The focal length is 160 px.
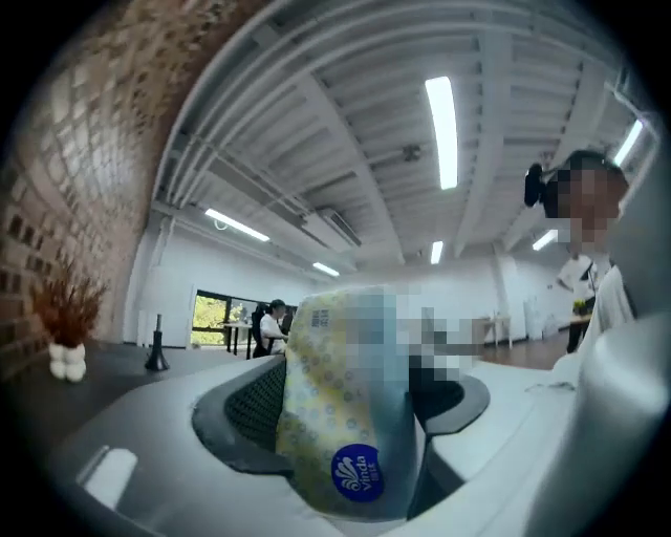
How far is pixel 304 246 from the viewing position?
3.903m

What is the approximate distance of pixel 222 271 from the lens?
10.811ft

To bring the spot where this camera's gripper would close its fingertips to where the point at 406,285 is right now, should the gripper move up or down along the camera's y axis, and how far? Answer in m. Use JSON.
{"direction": "down", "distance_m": 0.390}

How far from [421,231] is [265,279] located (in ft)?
13.737

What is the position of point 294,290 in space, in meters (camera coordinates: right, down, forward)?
(-1.427, 0.686, 5.092)

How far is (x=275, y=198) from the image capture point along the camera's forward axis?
2.232 meters

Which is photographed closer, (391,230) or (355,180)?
(355,180)

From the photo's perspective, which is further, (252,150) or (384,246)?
(384,246)

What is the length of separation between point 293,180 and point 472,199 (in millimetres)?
2883

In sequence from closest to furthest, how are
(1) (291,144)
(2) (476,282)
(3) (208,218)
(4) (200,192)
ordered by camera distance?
(1) (291,144) → (4) (200,192) → (3) (208,218) → (2) (476,282)

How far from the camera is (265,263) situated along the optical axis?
14.160 ft

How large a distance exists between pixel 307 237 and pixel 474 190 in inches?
124.49

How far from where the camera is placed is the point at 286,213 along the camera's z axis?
263.0cm

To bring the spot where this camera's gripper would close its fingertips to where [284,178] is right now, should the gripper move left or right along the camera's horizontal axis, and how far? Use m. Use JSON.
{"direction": "left", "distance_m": 0.793}

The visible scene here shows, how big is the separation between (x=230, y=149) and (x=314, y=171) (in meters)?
1.159

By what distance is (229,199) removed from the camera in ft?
7.735

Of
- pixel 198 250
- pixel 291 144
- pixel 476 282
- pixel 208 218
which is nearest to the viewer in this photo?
pixel 291 144

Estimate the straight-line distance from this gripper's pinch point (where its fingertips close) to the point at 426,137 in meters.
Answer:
2.309

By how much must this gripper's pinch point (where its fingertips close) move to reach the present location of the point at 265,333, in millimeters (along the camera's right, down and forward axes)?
(-913, 755, 1716)

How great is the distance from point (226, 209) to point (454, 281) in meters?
5.415

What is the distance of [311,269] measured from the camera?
4.707m

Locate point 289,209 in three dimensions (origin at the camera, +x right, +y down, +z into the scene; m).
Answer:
(-0.808, -1.027, 2.541)

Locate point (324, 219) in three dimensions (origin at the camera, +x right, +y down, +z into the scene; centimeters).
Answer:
(-22.1, -86.0, 265.9)

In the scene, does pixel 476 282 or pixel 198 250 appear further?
pixel 476 282

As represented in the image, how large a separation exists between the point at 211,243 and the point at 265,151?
263.6 cm

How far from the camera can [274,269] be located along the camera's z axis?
4.536 m

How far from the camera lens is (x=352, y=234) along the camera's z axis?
3.217 meters
